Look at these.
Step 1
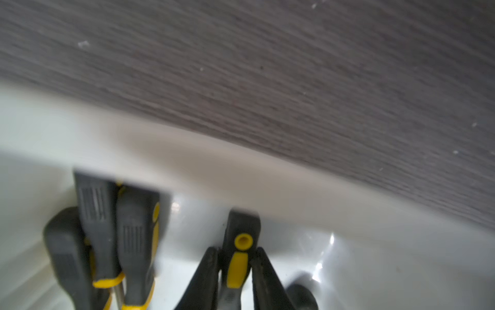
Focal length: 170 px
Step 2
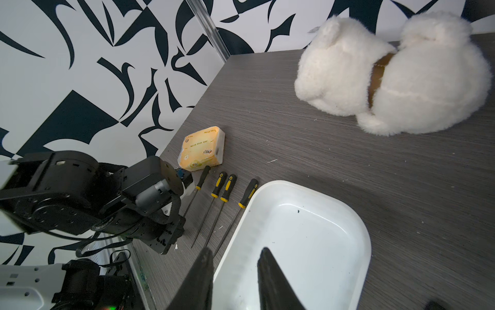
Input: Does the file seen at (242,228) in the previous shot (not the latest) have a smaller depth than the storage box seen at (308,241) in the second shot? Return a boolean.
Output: true
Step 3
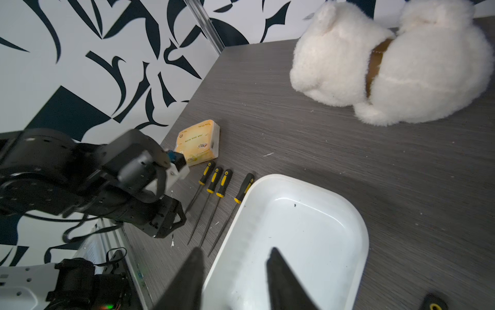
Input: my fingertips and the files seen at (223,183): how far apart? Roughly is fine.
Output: about 30 cm
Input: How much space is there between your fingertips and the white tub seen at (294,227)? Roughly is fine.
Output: about 22 cm
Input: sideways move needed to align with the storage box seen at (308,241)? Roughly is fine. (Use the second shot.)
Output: 11 cm right
